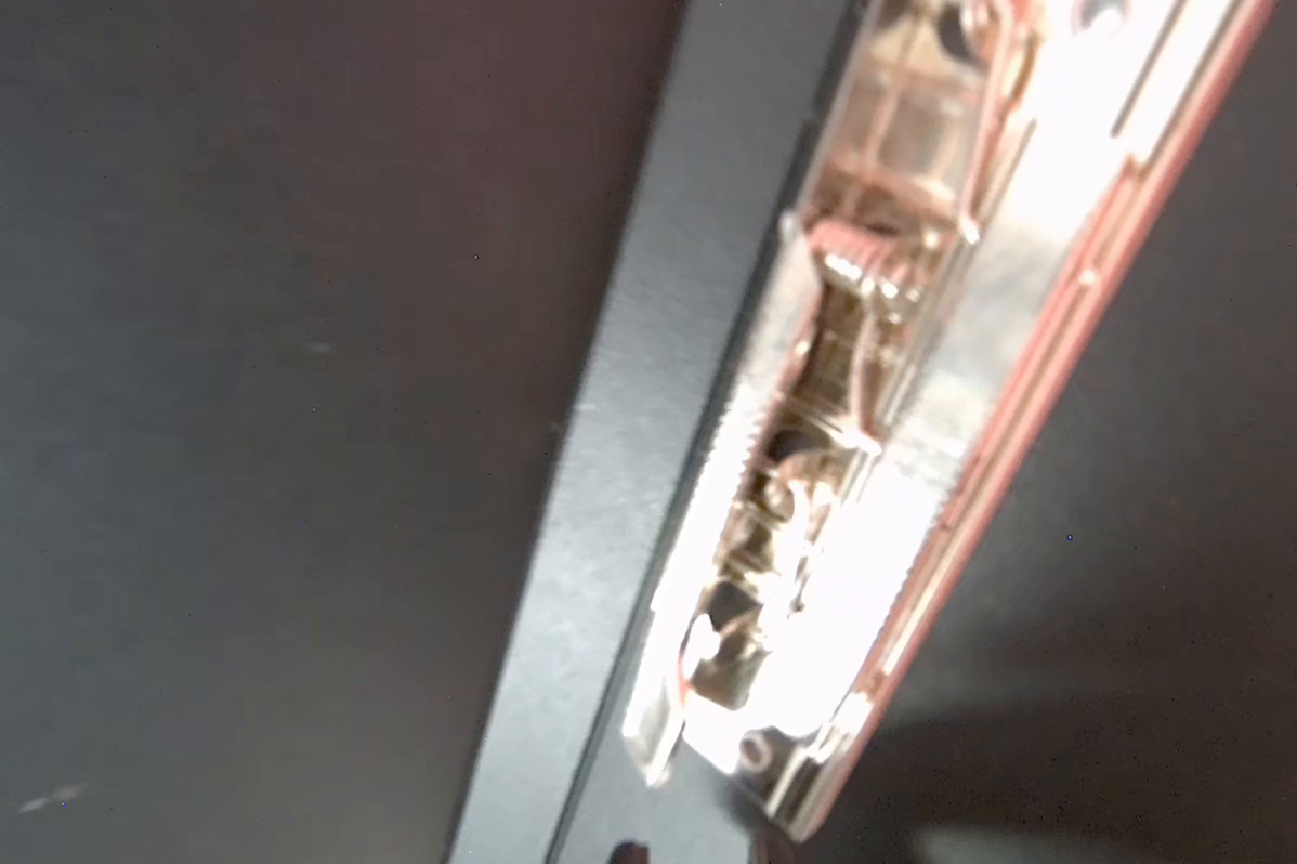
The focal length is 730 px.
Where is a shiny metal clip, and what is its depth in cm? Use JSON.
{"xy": [1056, 37], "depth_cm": 6.5}
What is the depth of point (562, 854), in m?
0.129
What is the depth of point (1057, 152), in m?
0.067
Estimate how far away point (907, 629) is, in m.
0.090
